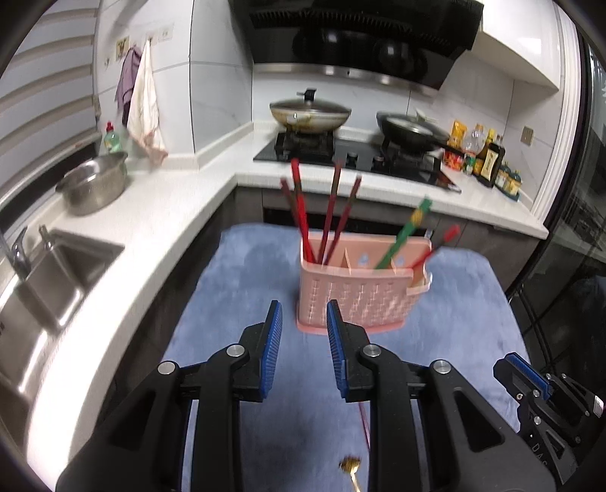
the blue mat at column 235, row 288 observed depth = 16 inches
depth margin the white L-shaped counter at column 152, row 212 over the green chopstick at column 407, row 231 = 7 inches
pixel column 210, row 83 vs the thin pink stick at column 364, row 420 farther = Pixel column 210, row 83
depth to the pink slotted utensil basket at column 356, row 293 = 11 inches
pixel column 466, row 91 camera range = 31 inches
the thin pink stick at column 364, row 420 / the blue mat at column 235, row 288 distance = 12 inches
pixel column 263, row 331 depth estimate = 4 inches
